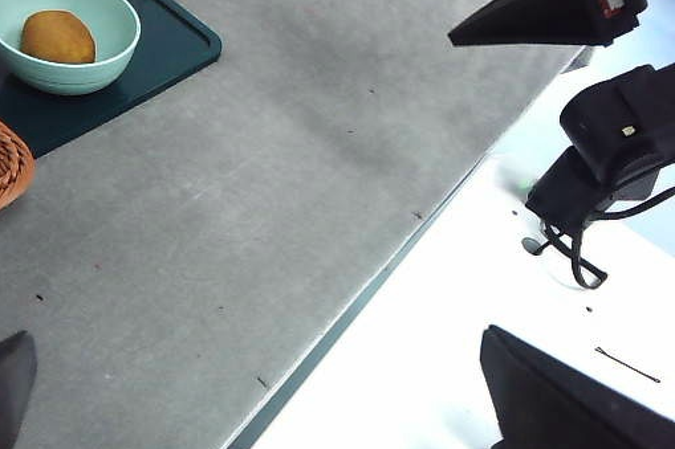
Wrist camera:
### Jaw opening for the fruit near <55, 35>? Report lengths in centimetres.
5.4

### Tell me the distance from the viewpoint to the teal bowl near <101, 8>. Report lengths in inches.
21.0

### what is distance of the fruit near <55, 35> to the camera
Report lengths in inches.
19.1

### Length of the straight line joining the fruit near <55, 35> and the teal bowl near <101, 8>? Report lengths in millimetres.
66

